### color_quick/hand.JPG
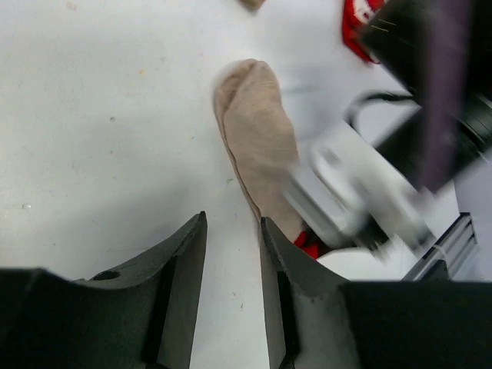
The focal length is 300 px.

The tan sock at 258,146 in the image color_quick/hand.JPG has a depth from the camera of 265 mm.
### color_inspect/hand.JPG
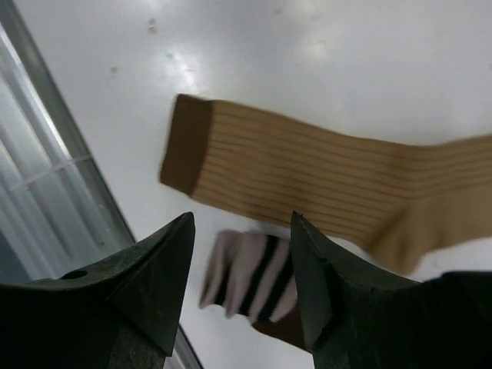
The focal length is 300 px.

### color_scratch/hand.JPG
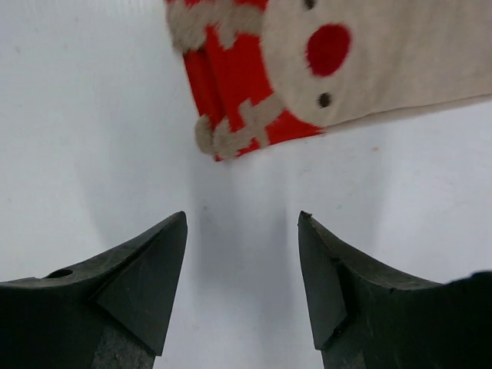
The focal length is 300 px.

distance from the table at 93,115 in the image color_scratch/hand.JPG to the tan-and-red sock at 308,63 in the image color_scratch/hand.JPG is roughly 108 mm
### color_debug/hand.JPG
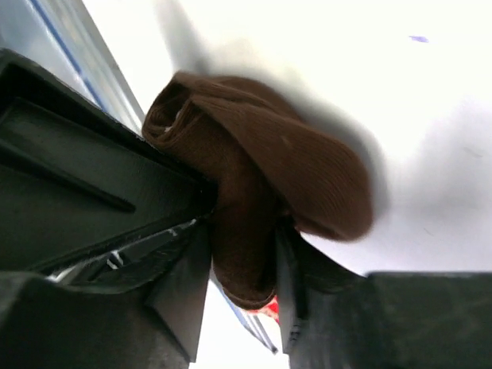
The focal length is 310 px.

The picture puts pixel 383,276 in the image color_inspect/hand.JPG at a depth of 73 mm.
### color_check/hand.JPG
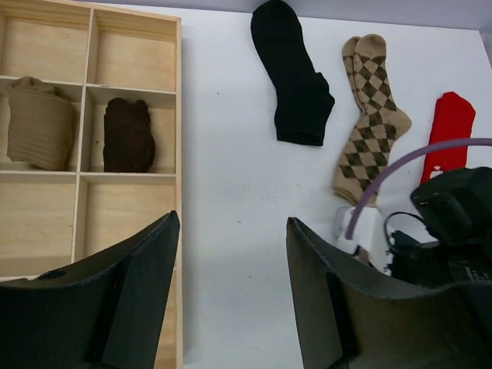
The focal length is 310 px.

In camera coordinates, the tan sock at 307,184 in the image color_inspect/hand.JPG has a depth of 215 mm.
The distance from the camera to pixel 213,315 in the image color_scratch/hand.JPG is 213 mm.
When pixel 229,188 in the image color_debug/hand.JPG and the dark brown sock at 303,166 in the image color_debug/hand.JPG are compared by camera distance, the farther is pixel 229,188 in the image color_debug/hand.JPG.
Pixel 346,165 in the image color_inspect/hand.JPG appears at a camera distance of 210 mm.
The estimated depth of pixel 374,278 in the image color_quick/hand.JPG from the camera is 385 mm.
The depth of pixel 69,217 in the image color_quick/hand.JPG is 185 mm.
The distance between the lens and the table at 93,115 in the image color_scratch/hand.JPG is 151 mm.
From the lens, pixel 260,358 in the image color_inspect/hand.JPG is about 265 mm away.
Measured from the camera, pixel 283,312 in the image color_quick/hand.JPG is 62 mm away.
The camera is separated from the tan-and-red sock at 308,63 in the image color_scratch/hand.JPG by 137 mm.
